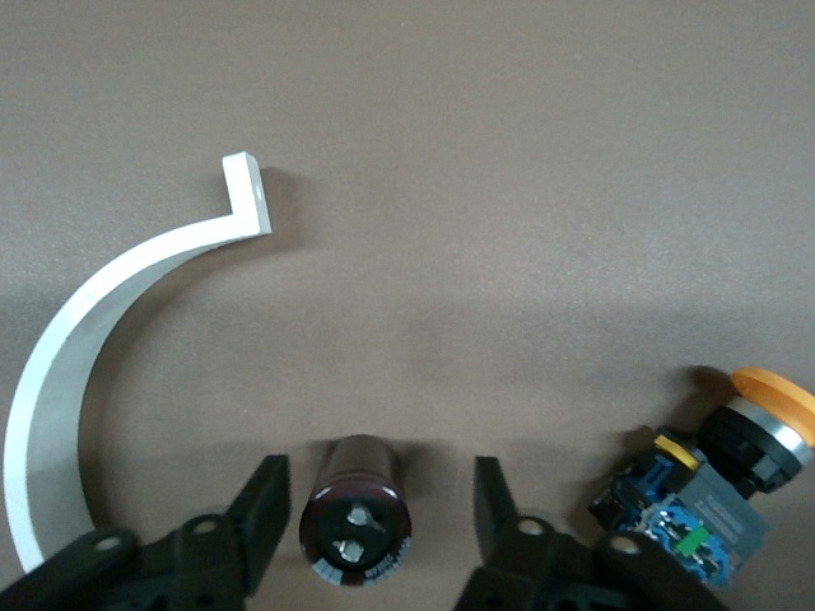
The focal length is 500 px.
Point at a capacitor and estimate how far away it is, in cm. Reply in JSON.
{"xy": [354, 522], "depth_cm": 12.9}
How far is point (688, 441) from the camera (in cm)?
17.4
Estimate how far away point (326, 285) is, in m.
0.173
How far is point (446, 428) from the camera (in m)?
0.176
